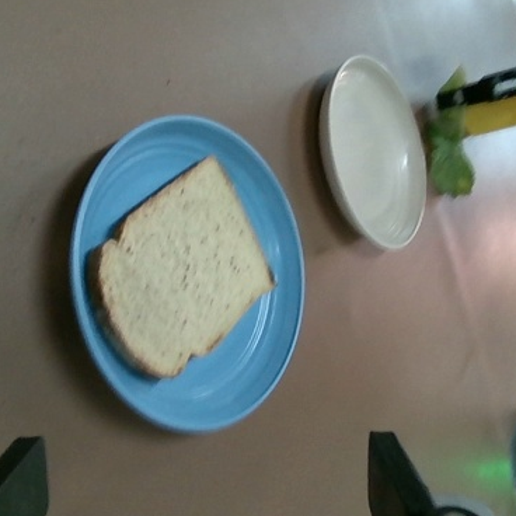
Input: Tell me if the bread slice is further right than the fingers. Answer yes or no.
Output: No.
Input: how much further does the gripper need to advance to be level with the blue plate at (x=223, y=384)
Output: Roughly 19.1 cm.
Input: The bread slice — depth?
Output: Roughly 33.2 cm.
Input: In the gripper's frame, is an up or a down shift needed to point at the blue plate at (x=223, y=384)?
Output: Down.
